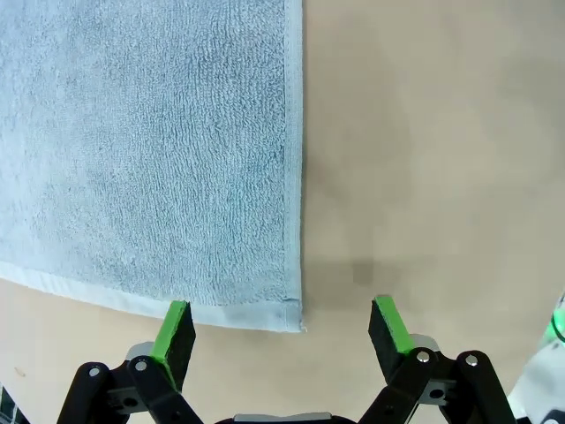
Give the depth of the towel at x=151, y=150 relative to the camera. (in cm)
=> 14.4
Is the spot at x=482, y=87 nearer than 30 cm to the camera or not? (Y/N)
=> Y.
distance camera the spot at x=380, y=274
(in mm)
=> 153
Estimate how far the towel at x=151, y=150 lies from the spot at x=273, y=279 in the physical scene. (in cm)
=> 8.8
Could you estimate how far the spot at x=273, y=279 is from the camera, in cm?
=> 16.0
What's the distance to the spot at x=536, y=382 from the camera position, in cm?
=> 28.3
